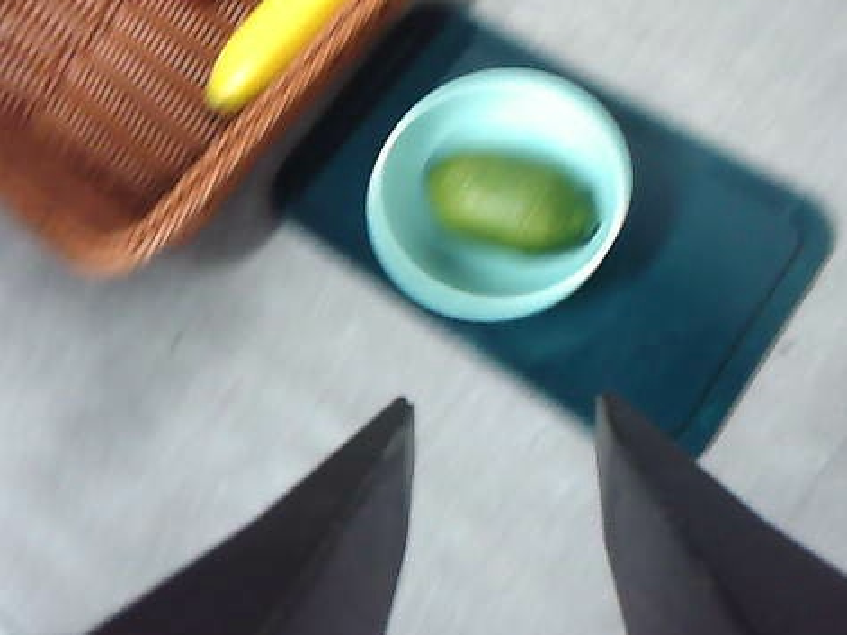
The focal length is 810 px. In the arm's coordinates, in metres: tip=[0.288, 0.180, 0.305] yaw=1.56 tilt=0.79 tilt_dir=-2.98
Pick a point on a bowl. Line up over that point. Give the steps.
Bowl: at (526, 112)
Where the gripper would land: (600, 529)
Offset right in the picture ≈ -0.027 m
Offset up in the picture ≈ 0.192 m
Picture right, in the arm's axes = (cos(yaw), sin(yaw)) = (cos(1.56), sin(1.56)) = (0.011, 1.000)
Picture up, in the arm's axes = (-sin(yaw), cos(yaw)) = (-1.000, 0.011)
Move = offset right × picture right + offset up × picture up = -0.027 × (0.011, 1.000) + 0.192 × (-1.000, 0.011) = (-0.192, -0.025) m
Goal = tip + move = (0.288, 0.180) + (-0.192, -0.025) = (0.096, 0.155) m
Length of the move = √((-0.192)² + (-0.025)²) = 0.194 m
Lined up before moving (within 0.02 m)? 0.194 ≥ 0.02, so no
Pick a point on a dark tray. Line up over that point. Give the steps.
Dark tray: at (716, 256)
Where the gripper would land: (600, 529)
Offset right in the picture ≈ 0.064 m
Offset up in the picture ≈ 0.130 m
Picture right, in the arm's axes = (cos(yaw), sin(yaw)) = (cos(1.56), sin(1.56)) = (0.011, 1.000)
Picture up, in the arm's axes = (-sin(yaw), cos(yaw)) = (-1.000, 0.011)
Move = offset right × picture right + offset up × picture up = 0.064 × (0.011, 1.000) + 0.130 × (-1.000, 0.011) = (-0.129, 0.065) m
Goal = tip + move = (0.288, 0.180) + (-0.129, 0.065) = (0.159, 0.245) m
Length of the move = √((-0.129)² + 0.065²) = 0.144 m
Lined up before moving (within 0.02 m)? 0.144 ≥ 0.02, so no
